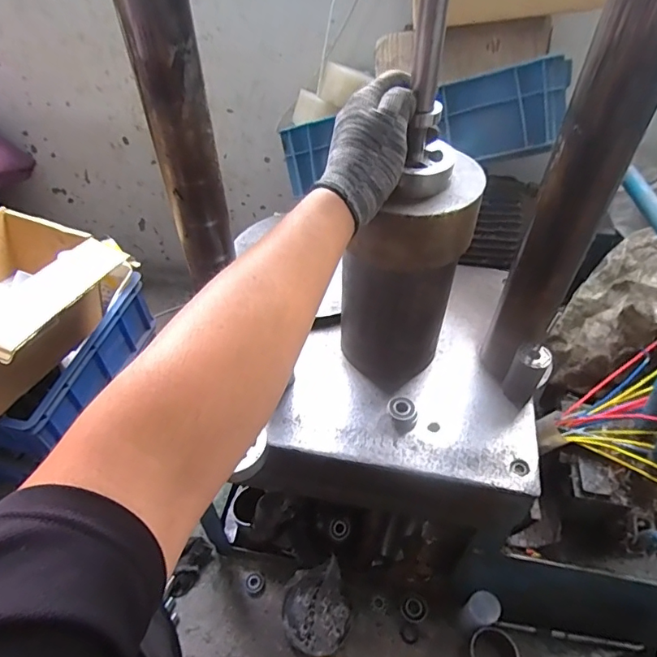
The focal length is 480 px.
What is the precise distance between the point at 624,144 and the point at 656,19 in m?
0.093

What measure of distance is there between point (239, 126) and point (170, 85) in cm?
69.8

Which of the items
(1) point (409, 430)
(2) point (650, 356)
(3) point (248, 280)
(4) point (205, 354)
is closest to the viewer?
(4) point (205, 354)

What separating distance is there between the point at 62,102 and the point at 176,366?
3.802 ft

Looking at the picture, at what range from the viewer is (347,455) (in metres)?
0.566

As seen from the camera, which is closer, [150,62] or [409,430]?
[150,62]

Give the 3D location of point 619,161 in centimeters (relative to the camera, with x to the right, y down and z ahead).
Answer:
(25.1, -14.4, 43.0)

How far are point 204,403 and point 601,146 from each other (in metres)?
0.388

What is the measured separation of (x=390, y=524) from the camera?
0.869 meters

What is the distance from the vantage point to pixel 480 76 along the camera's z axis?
0.704 metres

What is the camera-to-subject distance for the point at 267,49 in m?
0.981

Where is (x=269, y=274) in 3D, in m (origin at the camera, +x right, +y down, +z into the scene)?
(-0.041, -0.038, 0.335)

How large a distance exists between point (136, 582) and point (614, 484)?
0.613 metres

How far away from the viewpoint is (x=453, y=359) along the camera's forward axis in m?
0.661

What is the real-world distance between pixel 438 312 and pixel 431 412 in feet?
0.414

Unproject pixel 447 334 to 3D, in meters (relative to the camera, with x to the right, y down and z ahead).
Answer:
(0.169, 0.009, 0.688)

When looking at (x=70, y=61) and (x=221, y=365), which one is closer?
(x=221, y=365)

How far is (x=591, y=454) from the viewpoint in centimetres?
65.0

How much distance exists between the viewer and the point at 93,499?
0.745ft

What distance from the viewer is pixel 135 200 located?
130.0cm

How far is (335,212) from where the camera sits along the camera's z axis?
38.7 centimetres

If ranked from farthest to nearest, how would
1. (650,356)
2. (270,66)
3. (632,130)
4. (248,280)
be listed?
1. (270,66)
2. (650,356)
3. (632,130)
4. (248,280)
